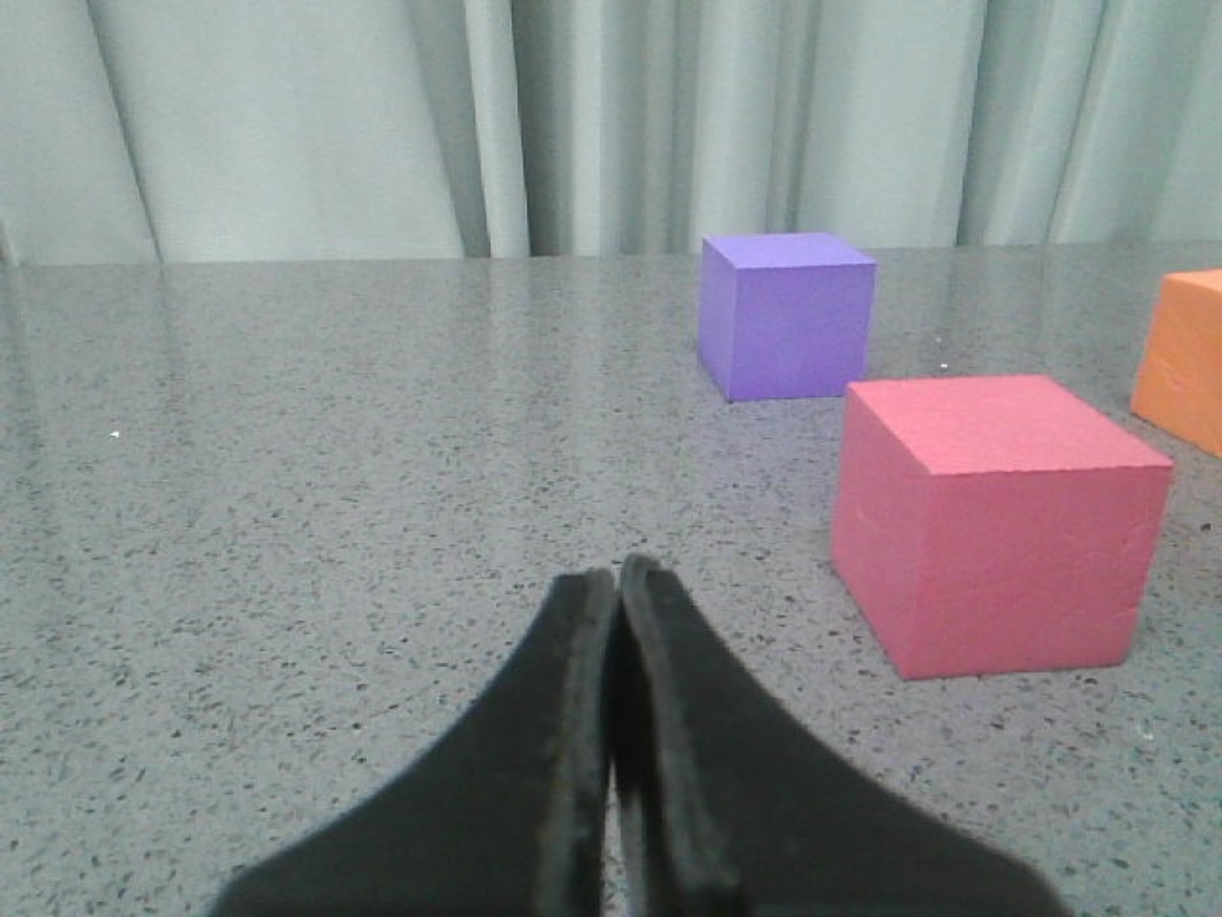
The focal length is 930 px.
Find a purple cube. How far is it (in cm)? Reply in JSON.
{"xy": [787, 297], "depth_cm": 39.1}
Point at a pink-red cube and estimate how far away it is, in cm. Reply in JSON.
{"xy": [999, 514], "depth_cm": 22.2}
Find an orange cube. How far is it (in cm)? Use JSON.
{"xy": [1177, 396], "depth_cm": 37.4}
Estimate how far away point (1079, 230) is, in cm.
68.7
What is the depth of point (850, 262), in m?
0.391
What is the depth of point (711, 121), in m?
0.632
